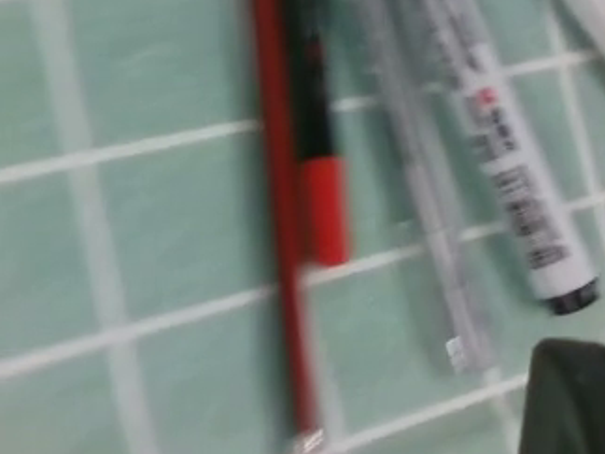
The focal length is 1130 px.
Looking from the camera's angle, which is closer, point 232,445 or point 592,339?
point 232,445

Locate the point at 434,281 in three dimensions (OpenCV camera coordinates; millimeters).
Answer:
(32, 13, 279)

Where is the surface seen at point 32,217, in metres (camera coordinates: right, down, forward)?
(-0.056, -0.002, 0.233)

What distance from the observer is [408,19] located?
0.898 ft

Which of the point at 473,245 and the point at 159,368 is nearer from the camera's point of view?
the point at 159,368

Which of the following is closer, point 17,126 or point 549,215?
point 17,126

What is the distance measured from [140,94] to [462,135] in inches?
3.31

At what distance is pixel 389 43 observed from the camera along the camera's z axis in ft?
0.890

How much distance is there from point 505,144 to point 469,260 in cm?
3.1

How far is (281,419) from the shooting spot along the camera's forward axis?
0.840ft

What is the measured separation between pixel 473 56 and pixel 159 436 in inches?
4.48

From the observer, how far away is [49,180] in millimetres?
235

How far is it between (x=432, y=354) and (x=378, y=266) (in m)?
0.025

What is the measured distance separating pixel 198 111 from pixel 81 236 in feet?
0.134

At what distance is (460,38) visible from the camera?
269 mm

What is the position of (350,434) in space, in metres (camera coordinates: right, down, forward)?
(0.011, 0.047, 0.264)

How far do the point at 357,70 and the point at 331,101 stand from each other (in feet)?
0.061

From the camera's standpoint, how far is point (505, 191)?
0.908 ft

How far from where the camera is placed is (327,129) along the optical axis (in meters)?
0.256

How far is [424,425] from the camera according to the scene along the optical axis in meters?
0.274

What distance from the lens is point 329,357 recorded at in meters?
0.264
